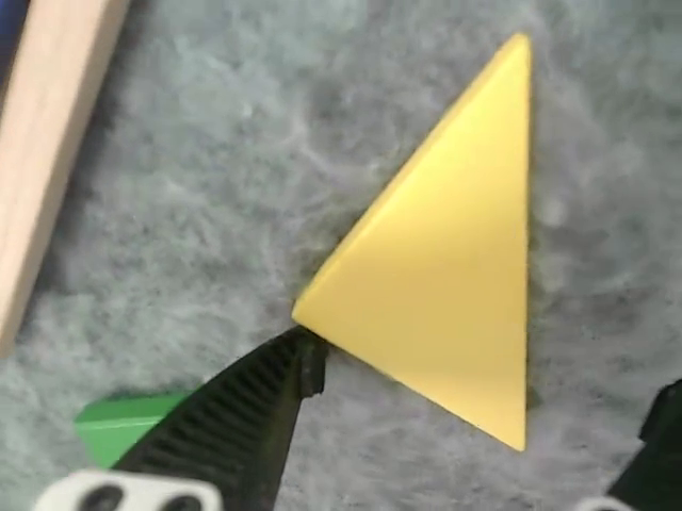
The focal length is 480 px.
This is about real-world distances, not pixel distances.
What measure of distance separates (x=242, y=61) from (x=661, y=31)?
74 mm

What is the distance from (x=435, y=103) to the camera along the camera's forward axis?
0.090m

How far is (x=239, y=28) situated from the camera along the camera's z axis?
8.6 centimetres

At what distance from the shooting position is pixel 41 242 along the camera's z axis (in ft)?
0.344

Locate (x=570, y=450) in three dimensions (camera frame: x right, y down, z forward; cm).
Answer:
(6.0, 5.4, 13.3)

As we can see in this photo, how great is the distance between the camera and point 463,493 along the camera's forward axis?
0.471ft

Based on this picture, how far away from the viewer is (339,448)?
0.448ft

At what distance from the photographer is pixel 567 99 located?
89mm

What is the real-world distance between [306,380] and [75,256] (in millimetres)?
59

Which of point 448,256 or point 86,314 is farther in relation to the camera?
point 86,314

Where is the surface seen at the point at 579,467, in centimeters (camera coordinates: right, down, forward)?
(6.4, 6.0, 13.6)

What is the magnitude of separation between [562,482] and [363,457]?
0.190 feet

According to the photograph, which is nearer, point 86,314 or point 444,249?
point 444,249

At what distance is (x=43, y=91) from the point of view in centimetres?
8.6

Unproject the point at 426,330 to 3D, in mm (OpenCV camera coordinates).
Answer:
(17, 16, 106)

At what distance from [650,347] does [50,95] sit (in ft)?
0.454

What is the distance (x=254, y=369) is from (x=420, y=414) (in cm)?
5.1

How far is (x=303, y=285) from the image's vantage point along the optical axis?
111mm

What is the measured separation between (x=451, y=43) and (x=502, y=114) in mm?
16

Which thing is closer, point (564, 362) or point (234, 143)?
point (234, 143)

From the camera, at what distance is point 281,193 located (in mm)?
100
